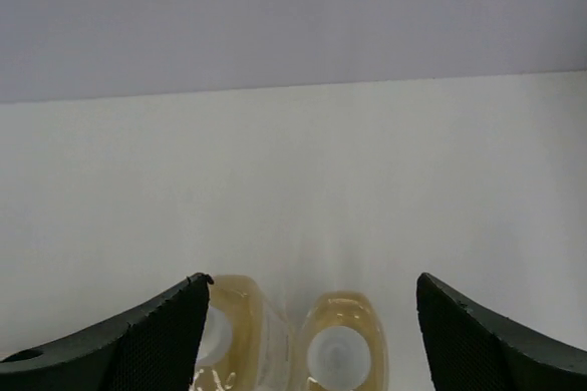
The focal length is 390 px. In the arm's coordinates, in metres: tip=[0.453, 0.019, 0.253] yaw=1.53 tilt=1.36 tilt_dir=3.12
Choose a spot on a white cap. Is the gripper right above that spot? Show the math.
White cap: at (339, 360)
Spot straight below the gripper: (342, 369)
Gap right in the picture ≈ 0.008 m
Gap up in the picture ≈ -0.022 m (as if seen from straight overhead; perspective puts the point's pixel above the landing spot)
Picture right, in the arm's axes = (cos(yaw), sin(yaw)) = (cos(1.53), sin(1.53)) = (0.041, 0.999)
Picture up, in the arm's axes = (-sin(yaw), cos(yaw)) = (-0.999, 0.041)
Move = gap right * picture right + gap up * picture up = 0.008 * (0.041, 0.999) + (-0.022) * (-0.999, 0.041) = (0.022, 0.007) m
New position = tip + move = (0.453, 0.019) + (0.022, 0.007) = (0.475, 0.026) m
Distance to move = sqrt(0.022^2 + 0.007^2) = 0.023 m
Lined up (within 0.02 m)? 0.023 >= 0.02, so no
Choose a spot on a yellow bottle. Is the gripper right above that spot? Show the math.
Yellow bottle: at (244, 360)
Spot straight below the gripper: (342, 369)
Gap right in the picture ≈ -0.047 m
Gap up in the picture ≈ -0.015 m (as if seen from straight overhead; perspective puts the point's pixel above the landing spot)
Picture right, in the arm's axes = (cos(yaw), sin(yaw)) = (cos(1.53), sin(1.53)) = (0.041, 0.999)
Picture up, in the arm's axes = (-sin(yaw), cos(yaw)) = (-0.999, 0.041)
Move = gap right * picture right + gap up * picture up = -0.047 * (0.041, 0.999) + (-0.015) * (-0.999, 0.041) = (0.013, -0.048) m
New position = tip + move = (0.453, 0.019) + (0.013, -0.048) = (0.466, -0.029) m
Distance to move = sqrt(0.013^2 + (-0.048)^2) = 0.050 m
Lined up (within 0.02 m)? 0.050 >= 0.02, so no
